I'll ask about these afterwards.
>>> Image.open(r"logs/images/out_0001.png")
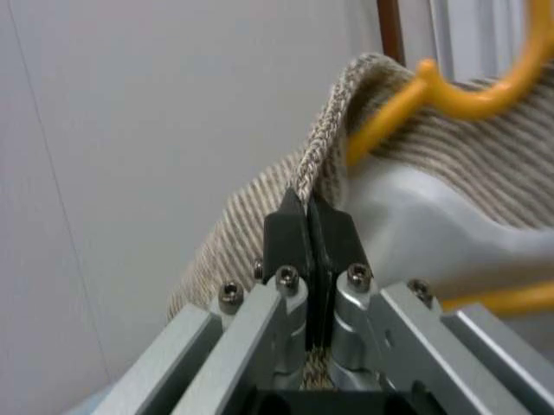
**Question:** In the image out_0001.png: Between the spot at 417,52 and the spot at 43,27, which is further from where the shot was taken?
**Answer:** The spot at 417,52

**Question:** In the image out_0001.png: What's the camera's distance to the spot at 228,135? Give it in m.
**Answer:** Approximately 0.625 m

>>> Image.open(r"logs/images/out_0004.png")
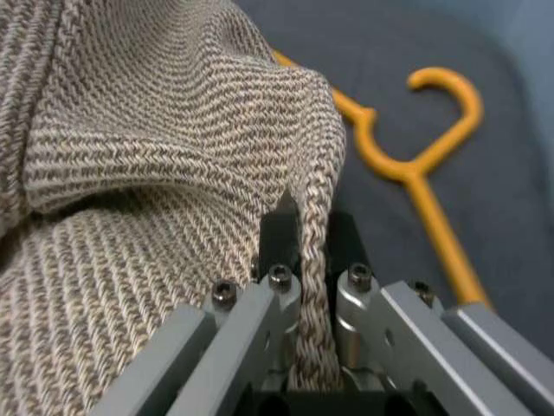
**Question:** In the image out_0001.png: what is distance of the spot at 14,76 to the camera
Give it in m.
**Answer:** Approximately 0.438 m

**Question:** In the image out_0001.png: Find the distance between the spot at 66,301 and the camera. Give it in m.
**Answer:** Approximately 0.474 m

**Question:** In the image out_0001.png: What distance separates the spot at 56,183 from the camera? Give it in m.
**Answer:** Approximately 0.467 m

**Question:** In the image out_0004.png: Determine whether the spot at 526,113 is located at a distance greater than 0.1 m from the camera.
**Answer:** Yep

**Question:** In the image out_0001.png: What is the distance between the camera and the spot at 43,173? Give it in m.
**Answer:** Approximately 0.457 m

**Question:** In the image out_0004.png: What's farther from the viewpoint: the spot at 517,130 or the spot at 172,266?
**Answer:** The spot at 517,130

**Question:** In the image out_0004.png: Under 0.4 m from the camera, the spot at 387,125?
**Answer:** Yep

